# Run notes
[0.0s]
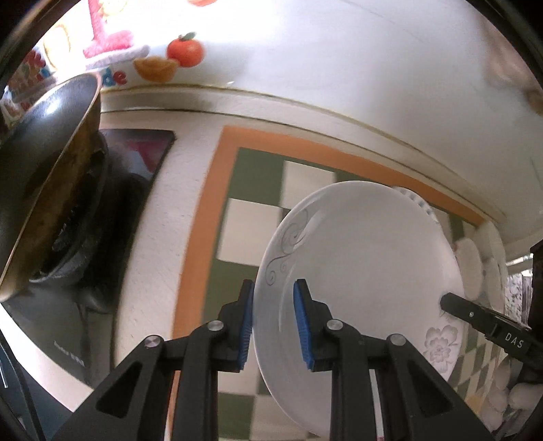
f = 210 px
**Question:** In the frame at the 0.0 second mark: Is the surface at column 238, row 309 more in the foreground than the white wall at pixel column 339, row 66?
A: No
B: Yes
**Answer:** B: Yes

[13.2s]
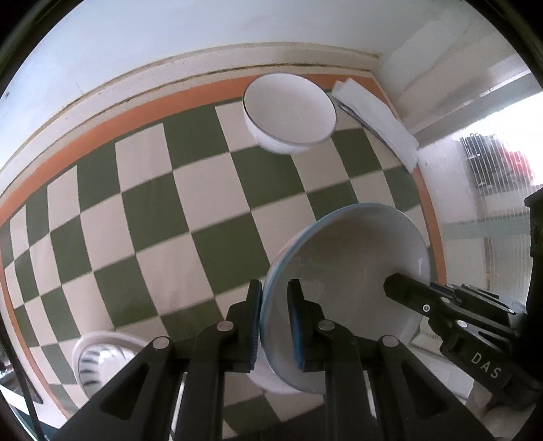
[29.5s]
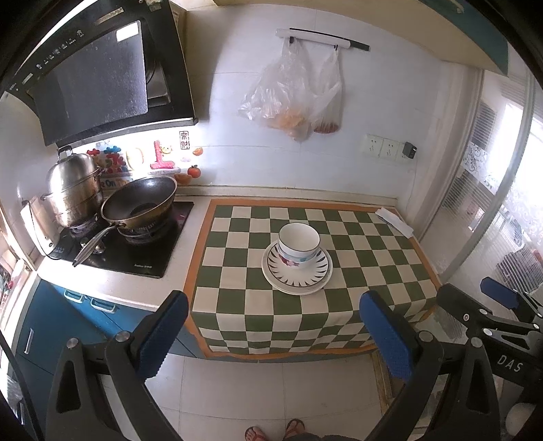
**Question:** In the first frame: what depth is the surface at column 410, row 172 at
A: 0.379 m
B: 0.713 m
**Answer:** A: 0.379 m

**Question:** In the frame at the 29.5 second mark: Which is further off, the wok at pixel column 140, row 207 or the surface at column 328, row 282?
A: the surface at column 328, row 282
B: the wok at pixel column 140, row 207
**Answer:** B: the wok at pixel column 140, row 207

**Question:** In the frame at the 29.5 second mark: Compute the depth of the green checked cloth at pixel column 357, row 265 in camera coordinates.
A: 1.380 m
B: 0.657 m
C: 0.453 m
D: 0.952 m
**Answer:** B: 0.657 m

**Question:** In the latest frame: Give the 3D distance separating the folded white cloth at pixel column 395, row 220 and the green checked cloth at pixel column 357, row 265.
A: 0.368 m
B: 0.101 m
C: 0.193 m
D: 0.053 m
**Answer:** A: 0.368 m

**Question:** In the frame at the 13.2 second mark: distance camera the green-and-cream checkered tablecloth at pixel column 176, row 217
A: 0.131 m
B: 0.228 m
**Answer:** B: 0.228 m

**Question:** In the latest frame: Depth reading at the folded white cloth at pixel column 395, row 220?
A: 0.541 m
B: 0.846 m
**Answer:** B: 0.846 m

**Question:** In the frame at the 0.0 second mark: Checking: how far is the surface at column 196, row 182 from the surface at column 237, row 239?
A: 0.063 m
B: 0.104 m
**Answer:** B: 0.104 m

